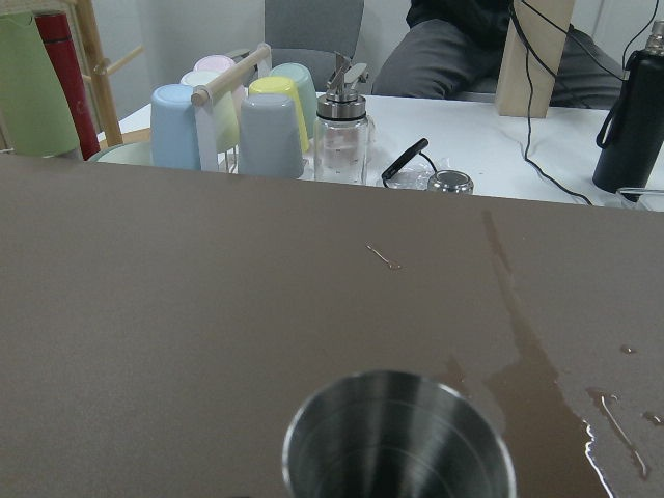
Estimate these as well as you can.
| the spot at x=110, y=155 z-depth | 25 in. |
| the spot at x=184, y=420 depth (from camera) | 10 in. |
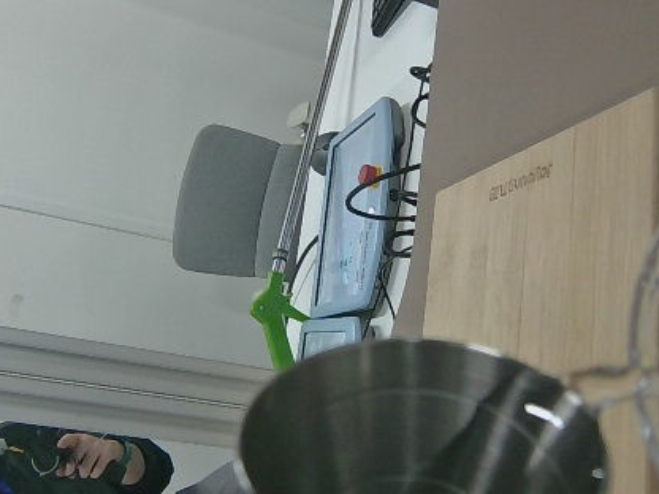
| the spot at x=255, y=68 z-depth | 106 in. |
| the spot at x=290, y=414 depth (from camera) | 9 in. |
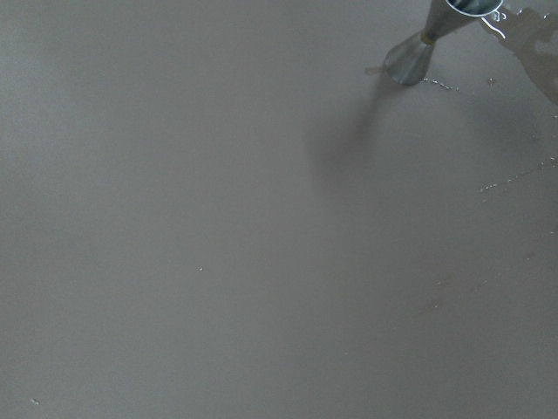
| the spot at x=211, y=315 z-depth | 14 in. |
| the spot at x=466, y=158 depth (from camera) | 15 in. |
